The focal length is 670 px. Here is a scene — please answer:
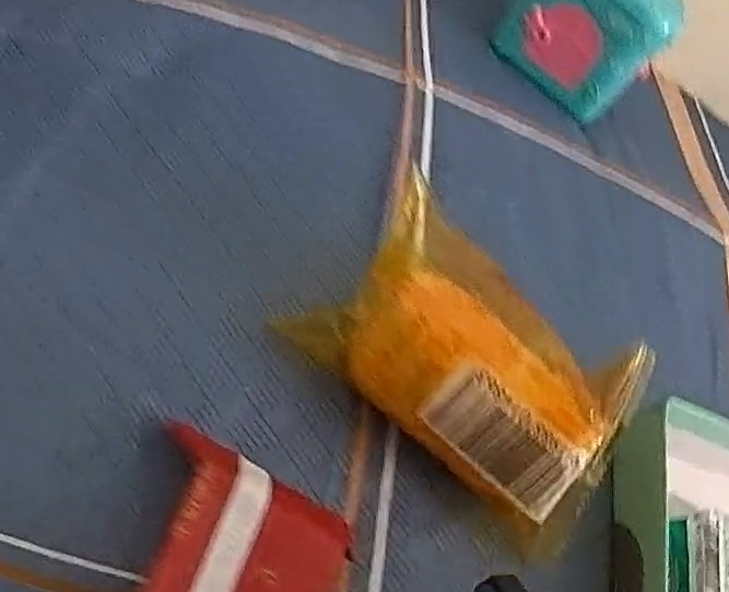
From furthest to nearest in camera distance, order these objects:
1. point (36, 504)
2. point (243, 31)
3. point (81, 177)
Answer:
point (243, 31) → point (81, 177) → point (36, 504)

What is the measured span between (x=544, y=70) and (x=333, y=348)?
222 mm

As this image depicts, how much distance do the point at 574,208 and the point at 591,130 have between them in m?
0.078

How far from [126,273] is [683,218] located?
29.1 centimetres

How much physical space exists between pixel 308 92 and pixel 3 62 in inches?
4.64

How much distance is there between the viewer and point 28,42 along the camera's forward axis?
8.73 inches

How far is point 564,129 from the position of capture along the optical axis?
0.331 metres

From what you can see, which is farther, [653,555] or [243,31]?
[243,31]

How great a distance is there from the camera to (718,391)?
28.1cm

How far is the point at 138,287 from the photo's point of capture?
0.187 metres

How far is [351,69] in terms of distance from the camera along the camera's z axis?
28.0 centimetres

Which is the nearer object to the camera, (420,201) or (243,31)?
(420,201)

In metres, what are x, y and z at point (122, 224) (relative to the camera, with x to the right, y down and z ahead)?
(-0.073, -0.023, 0.196)

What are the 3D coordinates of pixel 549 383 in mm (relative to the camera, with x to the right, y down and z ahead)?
(49, 21, 171)

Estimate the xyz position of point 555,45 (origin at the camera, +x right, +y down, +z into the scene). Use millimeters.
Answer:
(105, -131, 327)

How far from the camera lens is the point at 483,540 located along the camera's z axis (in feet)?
0.631

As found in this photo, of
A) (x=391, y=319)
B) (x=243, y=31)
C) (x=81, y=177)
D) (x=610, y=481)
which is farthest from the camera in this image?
(x=243, y=31)

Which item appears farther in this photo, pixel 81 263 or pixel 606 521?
pixel 606 521

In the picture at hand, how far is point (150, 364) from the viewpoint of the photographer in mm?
177

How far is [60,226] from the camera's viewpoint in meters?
0.187

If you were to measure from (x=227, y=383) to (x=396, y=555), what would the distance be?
0.223 ft

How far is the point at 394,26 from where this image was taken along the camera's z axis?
0.316 m

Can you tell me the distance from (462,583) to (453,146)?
17.3 cm
